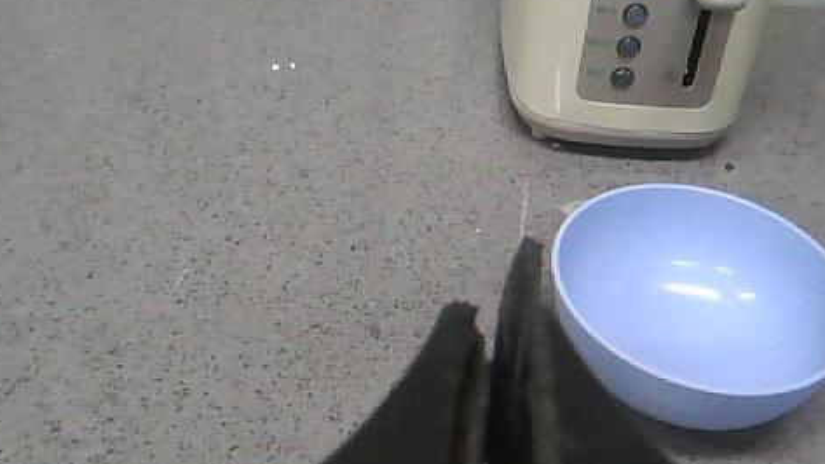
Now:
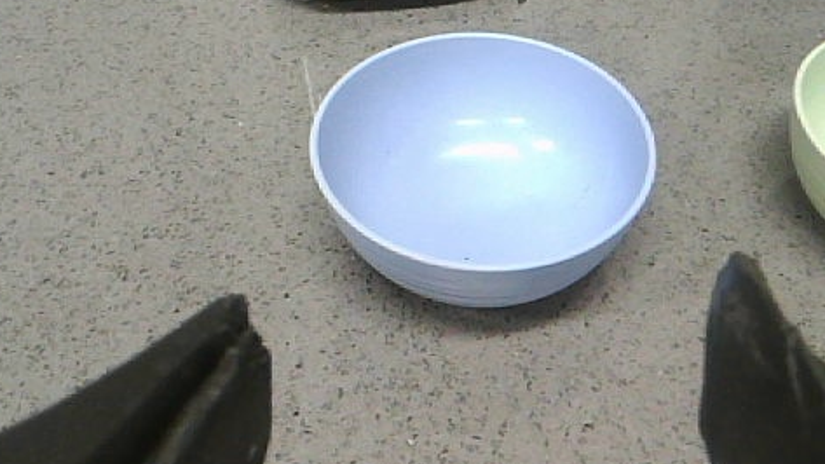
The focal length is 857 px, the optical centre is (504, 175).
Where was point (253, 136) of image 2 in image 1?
[488, 242]
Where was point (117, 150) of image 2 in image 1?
[380, 234]
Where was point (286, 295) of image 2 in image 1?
hidden
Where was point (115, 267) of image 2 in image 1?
[370, 327]
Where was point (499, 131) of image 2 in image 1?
[705, 276]
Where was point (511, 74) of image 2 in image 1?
[724, 227]
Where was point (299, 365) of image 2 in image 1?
hidden
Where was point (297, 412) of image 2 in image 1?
out of view
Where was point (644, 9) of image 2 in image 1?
out of view
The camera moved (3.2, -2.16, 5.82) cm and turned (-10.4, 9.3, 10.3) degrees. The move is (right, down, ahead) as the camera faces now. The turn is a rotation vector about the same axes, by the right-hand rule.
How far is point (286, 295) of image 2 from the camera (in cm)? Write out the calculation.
Same point in image 1: hidden, so can't triangulate
Depth ~ 34.2 cm
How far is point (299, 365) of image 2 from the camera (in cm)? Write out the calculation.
Same point in image 1: hidden, so can't triangulate
Depth ~ 32.0 cm
